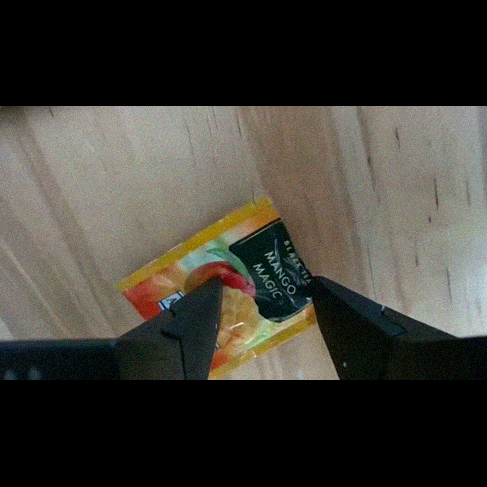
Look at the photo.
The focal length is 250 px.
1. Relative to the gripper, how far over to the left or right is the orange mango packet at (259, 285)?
Left by 6 mm.
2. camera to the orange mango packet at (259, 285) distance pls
102 mm.
